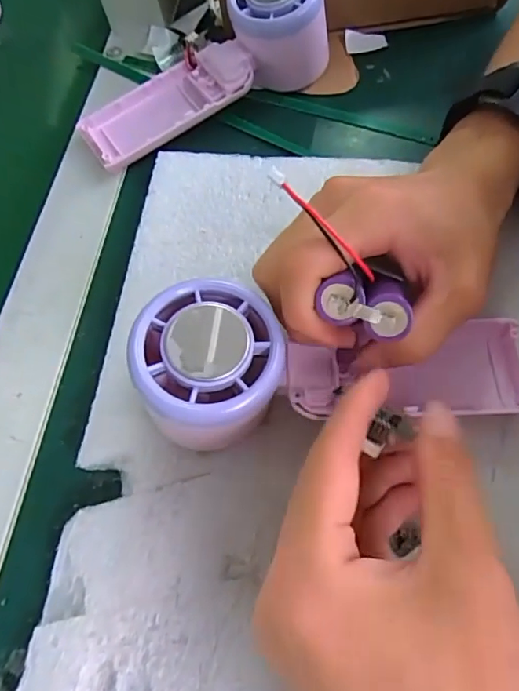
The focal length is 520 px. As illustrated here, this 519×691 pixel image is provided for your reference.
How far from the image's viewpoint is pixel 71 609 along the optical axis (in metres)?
0.216

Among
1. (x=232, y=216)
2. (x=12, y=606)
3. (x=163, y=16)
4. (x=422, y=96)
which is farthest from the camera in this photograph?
(x=163, y=16)

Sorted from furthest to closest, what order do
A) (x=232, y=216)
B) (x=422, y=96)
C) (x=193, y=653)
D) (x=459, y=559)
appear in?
(x=422, y=96) → (x=232, y=216) → (x=193, y=653) → (x=459, y=559)

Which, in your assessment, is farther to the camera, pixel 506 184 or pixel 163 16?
pixel 163 16

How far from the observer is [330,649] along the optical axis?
0.138 metres

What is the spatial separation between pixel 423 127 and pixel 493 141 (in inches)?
3.23

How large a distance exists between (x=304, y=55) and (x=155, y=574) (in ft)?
0.934

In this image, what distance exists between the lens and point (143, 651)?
0.671 feet

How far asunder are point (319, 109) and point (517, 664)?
0.980ft

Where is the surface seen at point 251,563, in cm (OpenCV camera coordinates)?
(-0.1, 8.4, 21.4)

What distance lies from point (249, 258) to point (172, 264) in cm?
3.9

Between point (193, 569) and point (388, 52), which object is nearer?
point (193, 569)

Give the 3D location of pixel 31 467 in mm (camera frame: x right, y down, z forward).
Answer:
(-99, 51, 248)

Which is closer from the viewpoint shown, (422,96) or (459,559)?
(459,559)

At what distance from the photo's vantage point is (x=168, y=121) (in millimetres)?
325

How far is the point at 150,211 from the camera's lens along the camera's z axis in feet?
0.929

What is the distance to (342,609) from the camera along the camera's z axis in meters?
0.140

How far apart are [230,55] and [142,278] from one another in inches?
6.05

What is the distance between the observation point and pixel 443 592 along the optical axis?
0.140 metres

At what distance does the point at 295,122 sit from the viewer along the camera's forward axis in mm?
314

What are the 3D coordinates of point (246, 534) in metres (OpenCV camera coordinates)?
(-0.003, 0.074, 0.217)

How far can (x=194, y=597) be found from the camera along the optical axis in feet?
0.688

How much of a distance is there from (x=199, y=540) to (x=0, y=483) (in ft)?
0.309
